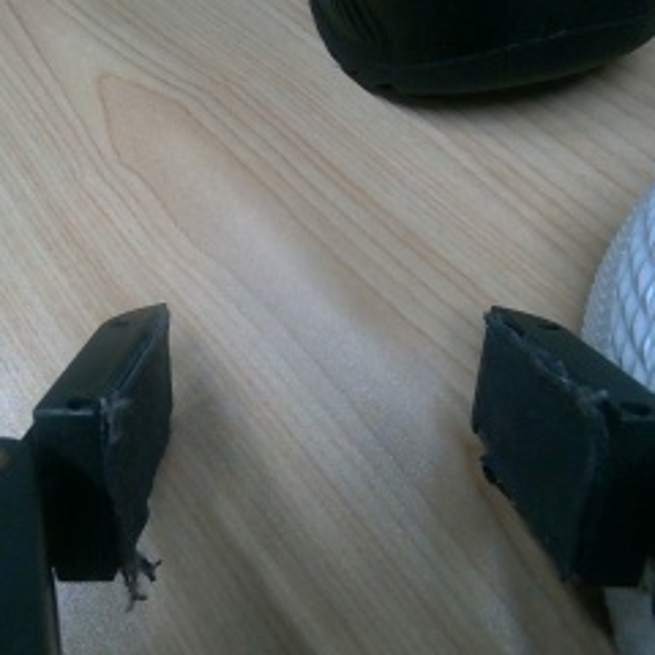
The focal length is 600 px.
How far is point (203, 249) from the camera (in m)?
0.129
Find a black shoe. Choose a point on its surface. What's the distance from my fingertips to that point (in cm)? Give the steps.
Where the fingertips would meet: at (313, 361), depth: about 11.2 cm
Black shoe: at (413, 47), depth: about 13.7 cm
Forward = object depth - fingertip depth = 13.7 - 11.2 = 2.5 cm
Right of the fingertips: about 2.5 cm
Down from the fingertips: about -7.1 cm
Total distance = sqrt(forward^2 + right^2 + down^2) = sqrt(2.5^2 + 2.5^2 + (-7.1)^2) = 7.9 cm
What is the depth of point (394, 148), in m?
0.143
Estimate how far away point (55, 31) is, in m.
0.167
